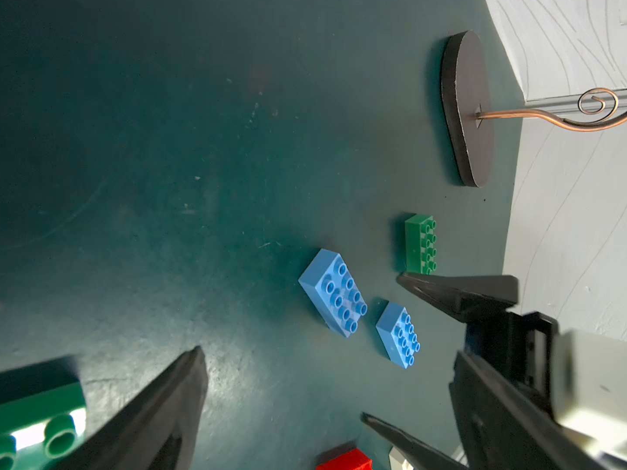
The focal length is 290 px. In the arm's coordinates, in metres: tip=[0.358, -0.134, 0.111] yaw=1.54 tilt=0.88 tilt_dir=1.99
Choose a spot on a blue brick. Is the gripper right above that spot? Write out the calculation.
Blue brick: at (327, 281)
Going straight down, the gripper lands at: (200, 290)
Error right in the picture: about 0.081 m
Error up in the picture: about -0.013 m (as if seen from straight overhead; perspective puts the point's pixel above the landing spot)
Picture right, in the arm's axes = (cos(yaw), sin(yaw)) = (cos(1.54), sin(1.54)) = (0.031, 1.000)
Picture up, in the arm's axes = (-sin(yaw), cos(yaw)) = (-1.000, 0.031)
Move = error right * picture right + error up * picture up = 0.081 * (0.031, 1.000) + (-0.013) * (-1.000, 0.031) = (0.016, 0.081) m
Target = tip + move = (0.358, -0.134) + (0.016, 0.081) = (0.374, -0.053) m
Length of the move = sqrt(0.016^2 + 0.081^2) = 0.083 m
Lined up (within 0.02 m)? 0.083 >= 0.02, so no
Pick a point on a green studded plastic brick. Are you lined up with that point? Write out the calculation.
Green studded plastic brick: at (420, 227)
Going straight down, the gripper lands at: (200, 290)
Error right in the picture: about 0.225 m
Error up in the picture: about 0.002 m
Picture right, in the arm's axes = (cos(yaw), sin(yaw)) = (cos(1.54), sin(1.54)) = (0.031, 1.000)
Picture up, in the arm's axes = (-sin(yaw), cos(yaw)) = (-1.000, 0.031)
Move = error right * picture right + error up * picture up = 0.225 * (0.031, 1.000) + 0.002 * (-1.000, 0.031) = (0.005, 0.225) m
Target = tip + move = (0.358, -0.134) + (0.005, 0.225) = (0.363, 0.091) m
Length of the move = sqrt(0.005^2 + 0.225^2) = 0.225 m
Lined up (within 0.02 m)? 0.225 >= 0.02, so no
